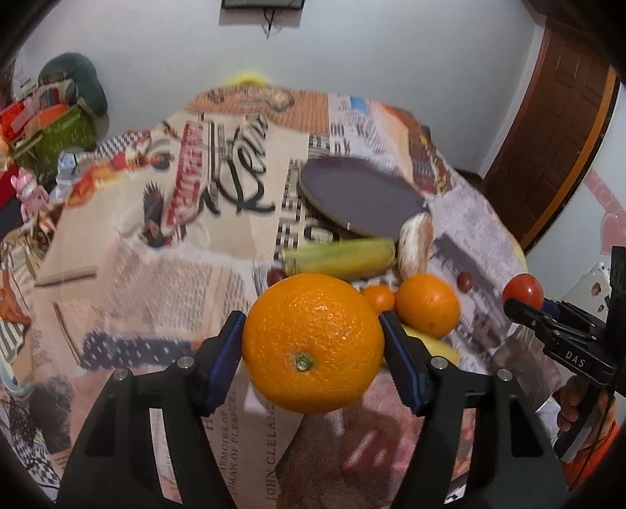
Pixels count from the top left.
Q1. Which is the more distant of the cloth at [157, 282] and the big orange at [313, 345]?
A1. The cloth.

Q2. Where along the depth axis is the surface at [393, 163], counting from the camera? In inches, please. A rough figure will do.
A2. 17 inches.

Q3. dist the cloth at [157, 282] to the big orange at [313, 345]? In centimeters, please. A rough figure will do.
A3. 17 centimeters.

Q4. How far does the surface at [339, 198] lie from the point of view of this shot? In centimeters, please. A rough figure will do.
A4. 31 centimeters.

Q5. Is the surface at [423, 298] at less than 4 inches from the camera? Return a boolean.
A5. False

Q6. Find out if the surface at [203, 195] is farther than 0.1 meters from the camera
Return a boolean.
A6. True

